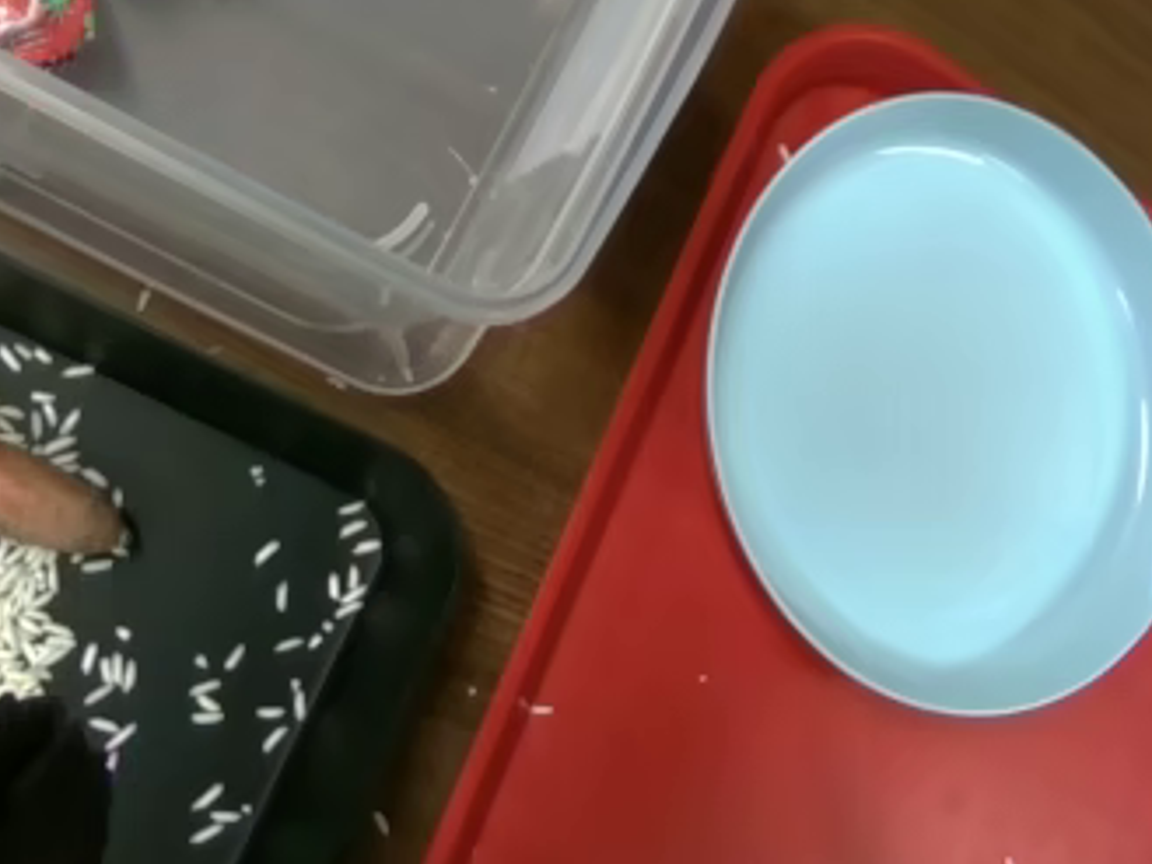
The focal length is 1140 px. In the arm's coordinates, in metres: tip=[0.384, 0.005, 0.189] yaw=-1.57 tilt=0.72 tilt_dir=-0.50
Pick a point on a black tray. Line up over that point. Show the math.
Black tray: at (313, 809)
Going straight down, the gripper lands at: (323, 610)
Offset right in the picture ~ 0.000 m
Offset up in the picture ~ -0.046 m
Picture right, in the arm's axes = (cos(yaw), sin(yaw)) = (cos(-1.57), sin(-1.57)) = (0.001, -1.000)
Picture up, in the arm's axes = (-sin(yaw), cos(yaw)) = (1.000, 0.001)
Move = offset right * picture right + offset up * picture up = 0.000 * (0.001, -1.000) + (-0.046) * (1.000, 0.001) = (-0.046, 0.000) m
Target = tip + move = (0.384, 0.005) + (-0.046, 0.000) = (0.338, 0.005) m
Length of the move = sqrt((-0.046)**2 + 0.000**2) = 0.046 m
Lined up to begin with (within 0.02 m)? 0.046 >= 0.02, so no
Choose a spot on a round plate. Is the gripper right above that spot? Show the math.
Round plate: at (961, 400)
Going straight down, the gripper lands at: (323, 610)
Offset right in the picture ~ 0.189 m
Offset up in the picture ~ 0.062 m
Picture right, in the arm's axes = (cos(yaw), sin(yaw)) = (cos(-1.57), sin(-1.57)) = (0.001, -1.000)
Picture up, in the arm's axes = (-sin(yaw), cos(yaw)) = (1.000, 0.001)
Move = offset right * picture right + offset up * picture up = 0.189 * (0.001, -1.000) + 0.062 * (1.000, 0.001) = (0.062, -0.189) m
Target = tip + move = (0.384, 0.005) + (0.062, -0.189) = (0.446, -0.184) m
Length of the move = sqrt(0.062**2 + (-0.189)**2) = 0.199 m
Lined up (within 0.02 m)? 0.199 >= 0.02, so no
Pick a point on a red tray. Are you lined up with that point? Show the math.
Red tray: at (726, 823)
Going straight down, the gripper lands at: (323, 610)
Offset right in the picture ~ 0.110 m
Offset up in the picture ~ -0.059 m
Picture right, in the arm's axes = (cos(yaw), sin(yaw)) = (cos(-1.57), sin(-1.57)) = (0.001, -1.000)
Picture up, in the arm's axes = (-sin(yaw), cos(yaw)) = (1.000, 0.001)
Move = offset right * picture right + offset up * picture up = 0.110 * (0.001, -1.000) + (-0.059) * (1.000, 0.001) = (-0.059, -0.110) m
Target = tip + move = (0.384, 0.005) + (-0.059, -0.110) = (0.325, -0.105) m
Length of the move = sqrt((-0.059)**2 + (-0.110)**2) = 0.125 m
Lined up (within 0.02 m)? 0.125 >= 0.02, so no
